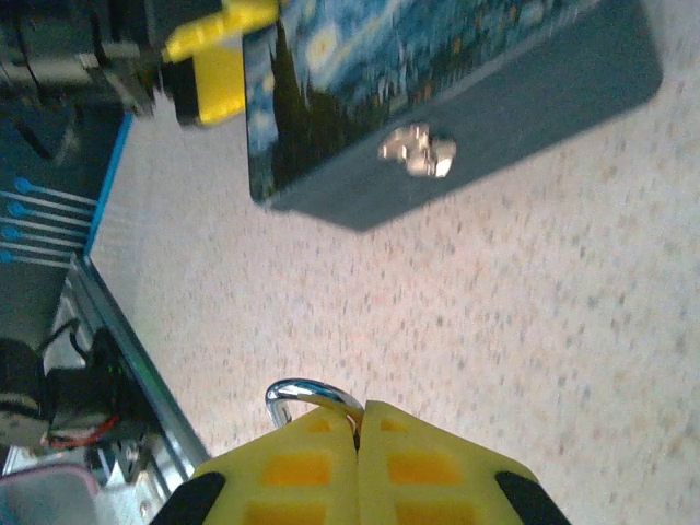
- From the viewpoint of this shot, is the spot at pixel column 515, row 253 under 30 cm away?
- Yes
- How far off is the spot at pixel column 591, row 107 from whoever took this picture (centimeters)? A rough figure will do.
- 17 cm, roughly.
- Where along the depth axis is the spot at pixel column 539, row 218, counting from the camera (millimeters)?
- Depth: 192 mm.
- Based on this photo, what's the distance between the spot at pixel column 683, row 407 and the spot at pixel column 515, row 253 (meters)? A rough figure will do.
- ~0.08 m
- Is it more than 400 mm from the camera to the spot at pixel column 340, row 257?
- No
